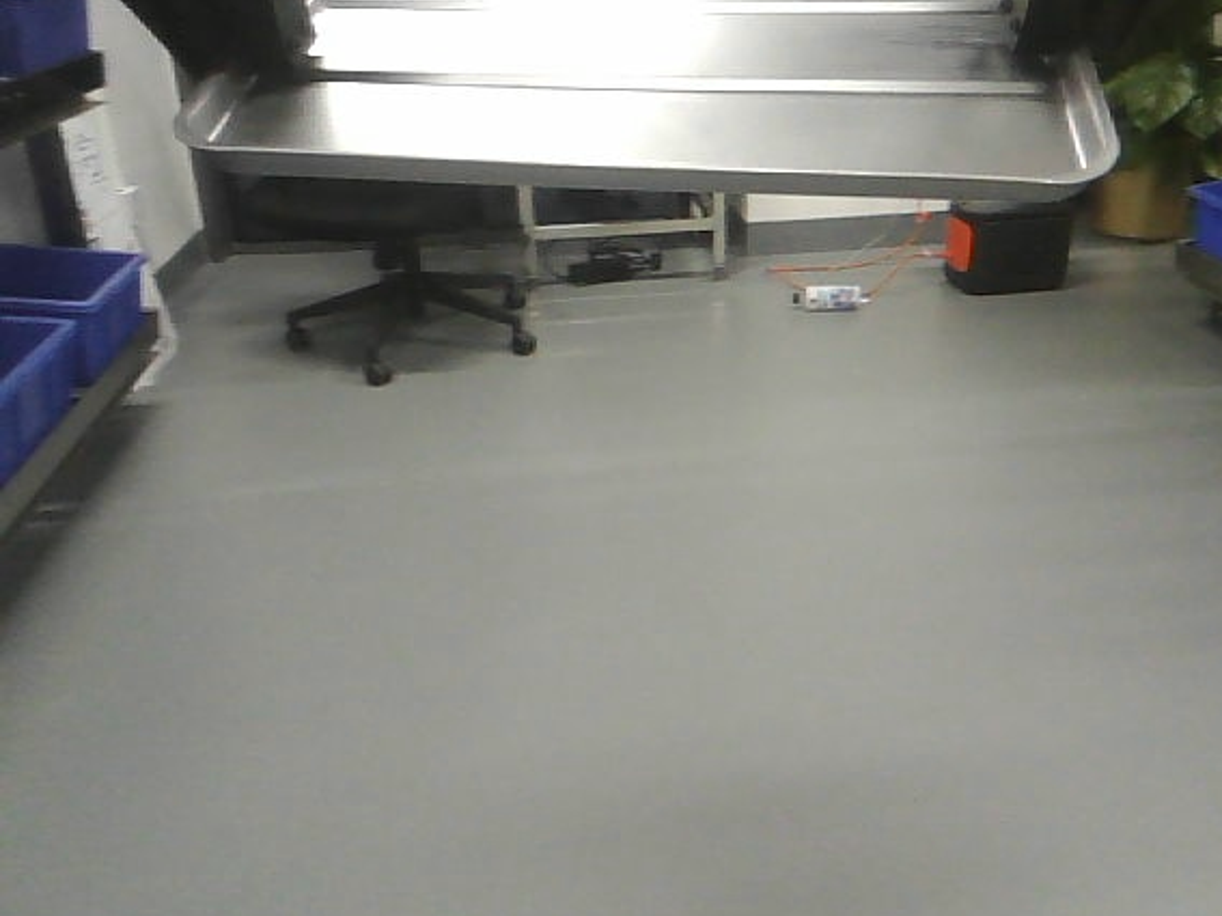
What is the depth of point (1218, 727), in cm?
137.5
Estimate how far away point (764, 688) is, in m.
1.484
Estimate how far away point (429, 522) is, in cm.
194.7
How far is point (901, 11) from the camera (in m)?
0.324
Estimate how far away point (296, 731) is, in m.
1.433
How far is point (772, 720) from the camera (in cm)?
143.2
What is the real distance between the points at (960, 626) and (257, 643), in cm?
106.1
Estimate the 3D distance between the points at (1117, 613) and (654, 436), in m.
0.988
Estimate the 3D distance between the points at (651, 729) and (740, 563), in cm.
43.1
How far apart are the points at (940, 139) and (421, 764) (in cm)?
126.6
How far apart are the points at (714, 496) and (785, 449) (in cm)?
22.3
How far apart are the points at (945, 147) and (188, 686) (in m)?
1.528
